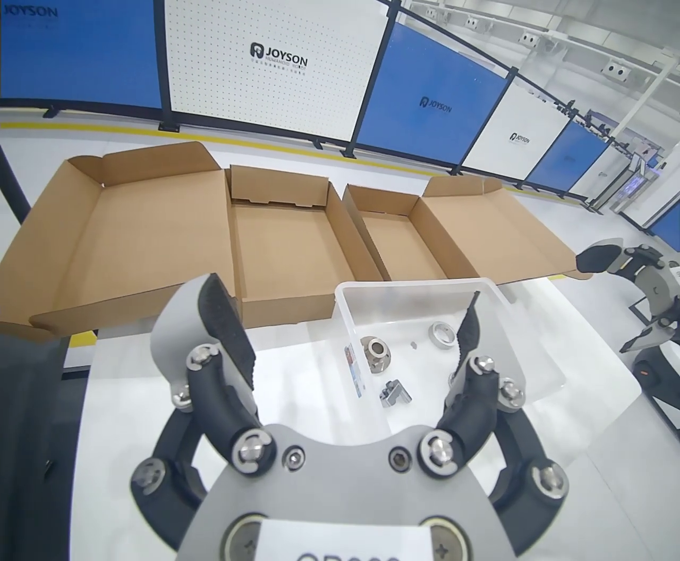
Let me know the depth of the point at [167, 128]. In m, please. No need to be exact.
~1.69 m
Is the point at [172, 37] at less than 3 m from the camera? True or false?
true
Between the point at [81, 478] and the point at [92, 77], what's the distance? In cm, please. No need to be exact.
~223 cm
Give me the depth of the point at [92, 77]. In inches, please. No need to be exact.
~55 in
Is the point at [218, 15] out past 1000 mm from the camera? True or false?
true
